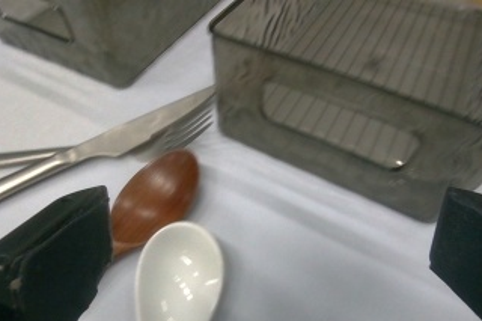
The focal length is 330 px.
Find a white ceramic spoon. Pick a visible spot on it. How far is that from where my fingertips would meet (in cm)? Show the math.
Where the fingertips would meet: at (263, 199), depth ≈ 11.2 cm
White ceramic spoon: at (181, 265), depth ≈ 16.8 cm
Ahead = object depth - fingertip depth = 16.8 - 11.2 = 5.6 cm
Right of the fingertips ≈ -3.8 cm
Down from the fingertips ≈ 3.7 cm
Total distance = √(ahead² + right² + down²) = √(5.6² + (-3.8)² + 3.7²) = 7.7 cm
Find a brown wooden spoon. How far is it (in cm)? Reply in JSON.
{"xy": [154, 199], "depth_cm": 18.1}
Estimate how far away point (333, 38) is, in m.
0.29
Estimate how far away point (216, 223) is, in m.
0.19
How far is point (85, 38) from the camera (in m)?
0.23
